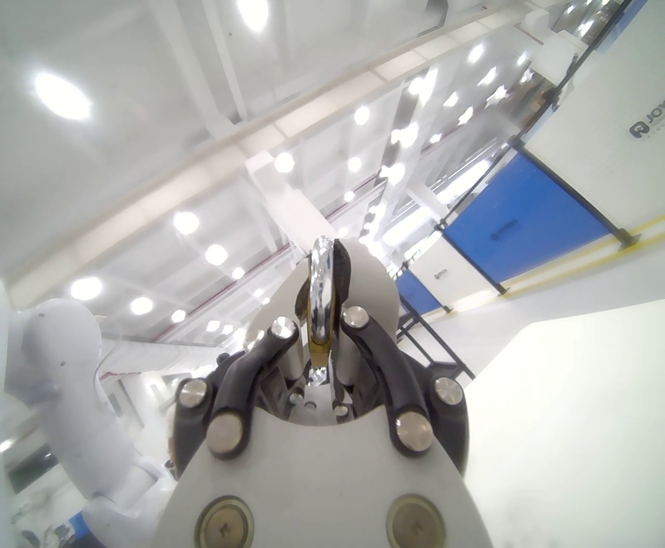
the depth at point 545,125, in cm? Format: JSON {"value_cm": 170.5}
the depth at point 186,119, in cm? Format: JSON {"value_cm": 233.4}
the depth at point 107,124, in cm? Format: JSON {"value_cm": 195.2}
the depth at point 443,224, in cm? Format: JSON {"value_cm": 327.9}
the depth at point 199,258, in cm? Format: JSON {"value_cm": 366.2}
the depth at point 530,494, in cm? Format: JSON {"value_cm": 24.9}
